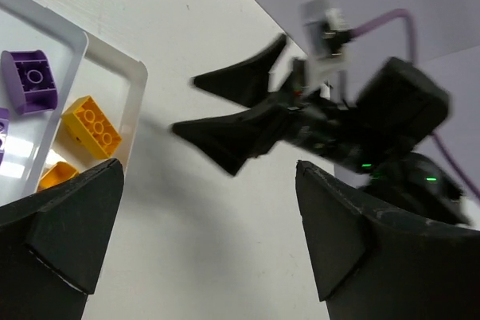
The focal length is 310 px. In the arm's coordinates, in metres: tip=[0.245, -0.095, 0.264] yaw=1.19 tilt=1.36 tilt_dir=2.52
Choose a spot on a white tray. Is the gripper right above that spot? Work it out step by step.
White tray: at (8, 21)
Going straight down, the gripper lands at: (20, 208)
Gap right in the picture ≈ -0.055 m
Gap up in the picture ≈ 0.189 m
Picture right, in the arm's axes = (cos(yaw), sin(yaw)) = (cos(1.19), sin(1.19)) = (0.372, 0.928)
Picture up, in the arm's axes = (-sin(yaw), cos(yaw)) = (-0.928, 0.372)
Move = gap right × picture right + gap up × picture up = -0.055 × (0.372, 0.928) + 0.189 × (-0.928, 0.372) = (-0.196, 0.019) m
Target = tip + move = (0.245, -0.095) + (-0.196, 0.019) = (0.049, -0.076) m
Length of the move = √((-0.196)² + 0.019²) = 0.197 m
Lined up (within 0.02 m)? 0.197 ≥ 0.02, so no
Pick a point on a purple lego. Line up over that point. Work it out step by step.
Purple lego: at (29, 81)
Going straight down, the gripper lands at: (20, 208)
Gap right in the picture ≈ -0.031 m (as if seen from straight overhead; perspective puts the point's pixel right of the landing spot)
Gap up in the picture ≈ 0.113 m
Picture right, in the arm's axes = (cos(yaw), sin(yaw)) = (cos(1.19), sin(1.19)) = (0.372, 0.928)
Picture up, in the arm's axes = (-sin(yaw), cos(yaw)) = (-0.928, 0.372)
Move = gap right × picture right + gap up × picture up = -0.031 × (0.372, 0.928) + 0.113 × (-0.928, 0.372) = (-0.116, 0.013) m
Target = tip + move = (0.245, -0.095) + (-0.116, 0.013) = (0.129, -0.082) m
Length of the move = √((-0.116)² + 0.013²) = 0.117 m
Already lined up (within 0.02 m)? 0.117 ≥ 0.02, so no
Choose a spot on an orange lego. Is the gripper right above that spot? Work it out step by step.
Orange lego: at (84, 120)
Going straight down, the gripper lands at: (20, 208)
Gap right in the picture ≈ 0.025 m
Gap up in the picture ≈ 0.089 m
Picture right, in the arm's axes = (cos(yaw), sin(yaw)) = (cos(1.19), sin(1.19)) = (0.372, 0.928)
Picture up, in the arm's axes = (-sin(yaw), cos(yaw)) = (-0.928, 0.372)
Move = gap right × picture right + gap up × picture up = 0.025 × (0.372, 0.928) + 0.089 × (-0.928, 0.372) = (-0.073, 0.056) m
Target = tip + move = (0.245, -0.095) + (-0.073, 0.056) = (0.172, -0.039) m
Length of the move = √((-0.073)² + 0.056²) = 0.092 m
Lined up (within 0.02 m)? 0.092 ≥ 0.02, so no
